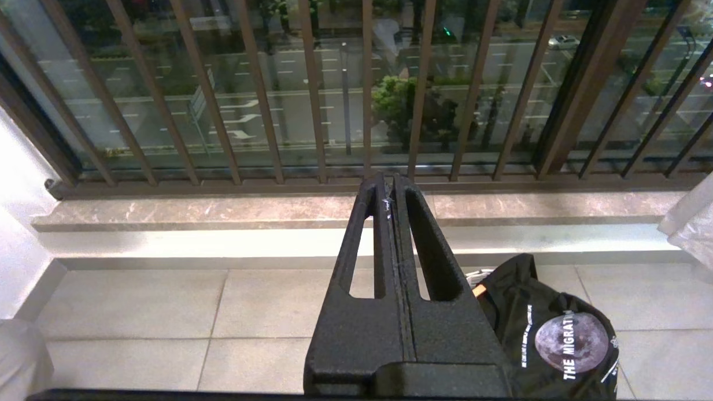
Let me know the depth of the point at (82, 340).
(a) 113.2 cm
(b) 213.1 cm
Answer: a
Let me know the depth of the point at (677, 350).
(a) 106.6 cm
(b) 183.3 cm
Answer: a
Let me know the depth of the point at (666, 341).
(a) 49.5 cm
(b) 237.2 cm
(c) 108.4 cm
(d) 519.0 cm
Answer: c
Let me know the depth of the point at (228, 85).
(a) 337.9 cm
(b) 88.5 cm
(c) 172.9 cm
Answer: b
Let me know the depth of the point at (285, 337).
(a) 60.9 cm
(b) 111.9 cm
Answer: b
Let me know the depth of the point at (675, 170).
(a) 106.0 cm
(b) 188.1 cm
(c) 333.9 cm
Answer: a
